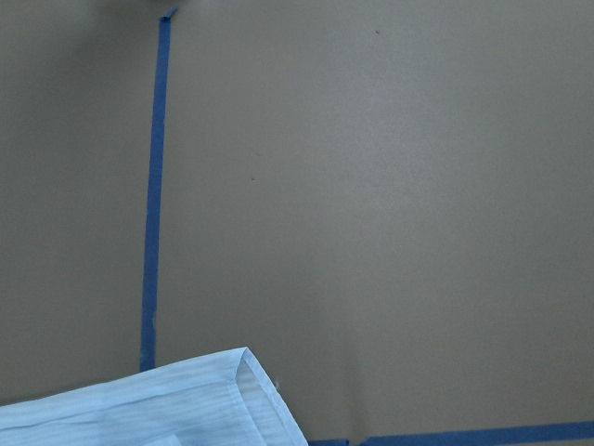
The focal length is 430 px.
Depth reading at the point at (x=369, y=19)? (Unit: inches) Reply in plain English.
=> The point at (x=369, y=19) sits about 14.9 inches away.
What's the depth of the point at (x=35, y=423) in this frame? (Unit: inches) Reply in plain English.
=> It's about 10.3 inches away.
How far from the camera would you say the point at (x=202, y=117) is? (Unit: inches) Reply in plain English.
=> It's roughly 13.6 inches from the lens.
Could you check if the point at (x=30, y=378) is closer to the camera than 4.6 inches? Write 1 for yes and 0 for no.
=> 0
